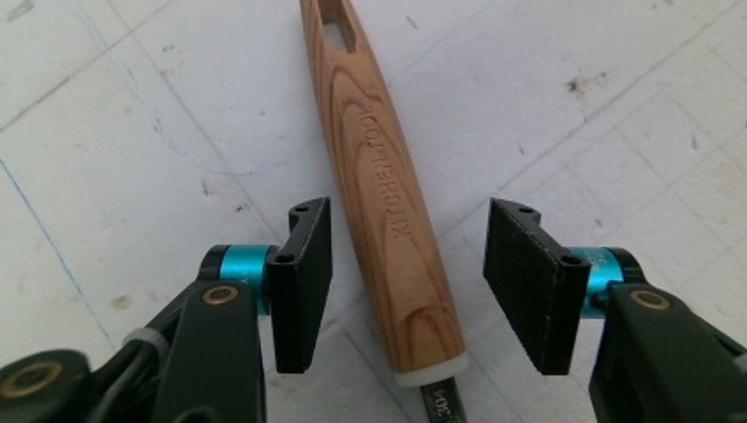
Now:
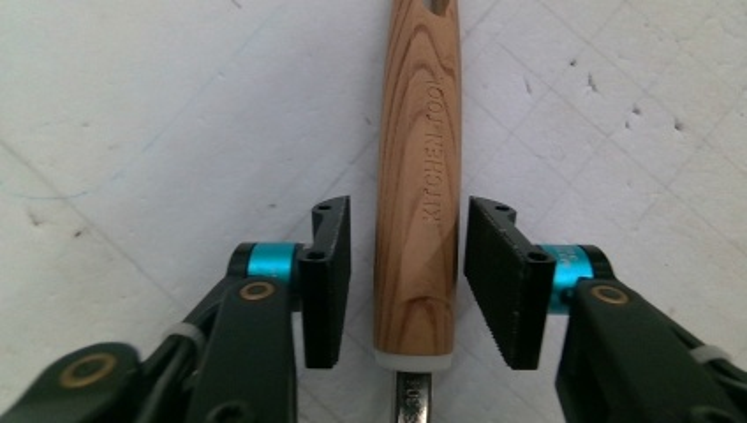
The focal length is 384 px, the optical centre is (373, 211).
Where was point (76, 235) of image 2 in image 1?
[239, 209]
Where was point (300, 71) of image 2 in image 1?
[464, 94]
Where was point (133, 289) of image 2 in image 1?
hidden
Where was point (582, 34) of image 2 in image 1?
out of view
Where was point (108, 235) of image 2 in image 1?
[265, 214]
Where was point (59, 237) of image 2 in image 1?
[224, 208]
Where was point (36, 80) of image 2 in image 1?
[231, 70]
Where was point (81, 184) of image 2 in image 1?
[251, 165]
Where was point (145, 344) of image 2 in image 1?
hidden
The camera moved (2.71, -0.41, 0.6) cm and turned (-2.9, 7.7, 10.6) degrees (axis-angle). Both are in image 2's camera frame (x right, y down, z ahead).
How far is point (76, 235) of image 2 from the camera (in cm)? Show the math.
Same point in image 1: (239, 209)
Lens distortion: small
Without the rotation = (239, 209) rotated by (2.9, -7.7, -10.6) degrees = (178, 220)
Parallax in x = 178 − 76 = 102 px
Pixels from centre = 178 − 373 = -195 px
Depth = (focal length × move right − pixels from centre × move ahead) / parallax = (384 × 2.71 − (-195) × 0.6) / 102 = (1040.64 − (-117)) / 102 = 1157.64 / 102 = 11.3 cm
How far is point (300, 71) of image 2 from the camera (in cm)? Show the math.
Same point in image 1: (464, 94)
Lens distortion: small
Without the rotation = (464, 94) rotated by (2.9, -7.7, -10.6) degrees = (388, 65)
Parallax in x = 388 − 300 = 88 px
Pixels from centre = 388 − 373 = 15 px
Depth = (focal length × move right − pixels from centre × move ahead) / parallax = (384 × 2.71 − 15 × 0.6) / 88 = (1040.64 − 9) / 88 = 1031.64 / 88 = 11.7 cm
